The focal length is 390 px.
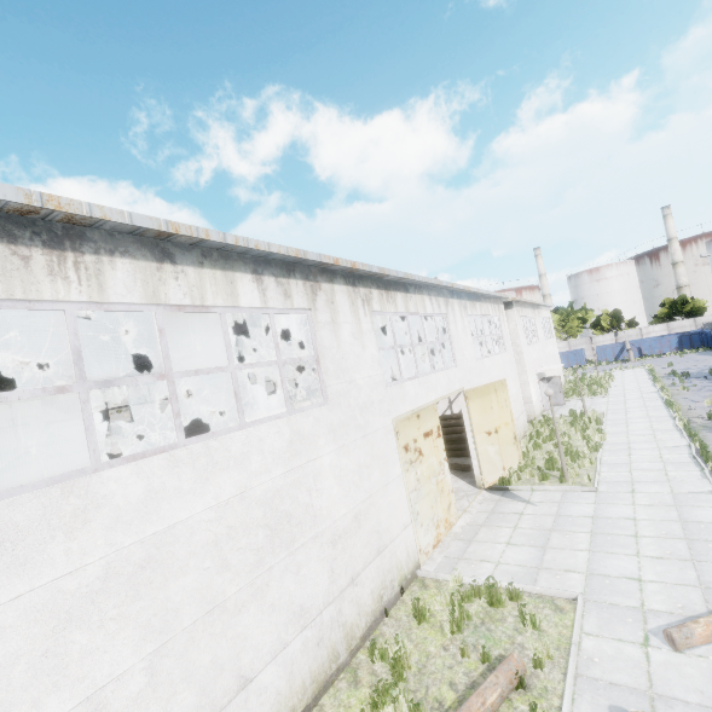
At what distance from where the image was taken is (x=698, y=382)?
26923mm

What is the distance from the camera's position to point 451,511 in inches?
477

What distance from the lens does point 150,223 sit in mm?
5332

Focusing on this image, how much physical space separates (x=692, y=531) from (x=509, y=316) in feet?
56.4

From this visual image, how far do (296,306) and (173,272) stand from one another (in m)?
2.62

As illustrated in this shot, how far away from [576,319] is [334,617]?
6593 cm

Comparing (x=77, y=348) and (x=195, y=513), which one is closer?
(x=77, y=348)

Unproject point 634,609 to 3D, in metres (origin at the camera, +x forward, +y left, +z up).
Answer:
(7.28, -5.34, -4.87)

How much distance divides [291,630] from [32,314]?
11014 millimetres

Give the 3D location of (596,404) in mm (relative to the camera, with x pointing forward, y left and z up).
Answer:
(26548, -16738, -3368)

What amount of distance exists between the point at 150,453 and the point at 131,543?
1086mm

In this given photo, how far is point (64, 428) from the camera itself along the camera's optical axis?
18.0m

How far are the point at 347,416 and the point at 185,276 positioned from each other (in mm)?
4475

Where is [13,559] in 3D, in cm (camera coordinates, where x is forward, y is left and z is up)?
(394, 344, -204)

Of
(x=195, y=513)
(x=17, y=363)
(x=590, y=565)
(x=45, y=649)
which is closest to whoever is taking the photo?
(x=45, y=649)

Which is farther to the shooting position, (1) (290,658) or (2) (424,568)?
(2) (424,568)

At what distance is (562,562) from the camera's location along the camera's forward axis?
922 cm

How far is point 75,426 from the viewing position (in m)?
18.4

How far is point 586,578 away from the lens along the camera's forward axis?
847 centimetres

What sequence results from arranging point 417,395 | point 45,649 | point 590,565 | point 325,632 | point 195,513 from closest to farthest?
point 45,649 < point 195,513 < point 325,632 < point 590,565 < point 417,395

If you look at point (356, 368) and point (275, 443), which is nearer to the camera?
point (275, 443)

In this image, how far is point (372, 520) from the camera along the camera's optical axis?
347 inches

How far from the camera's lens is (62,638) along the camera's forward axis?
4119mm
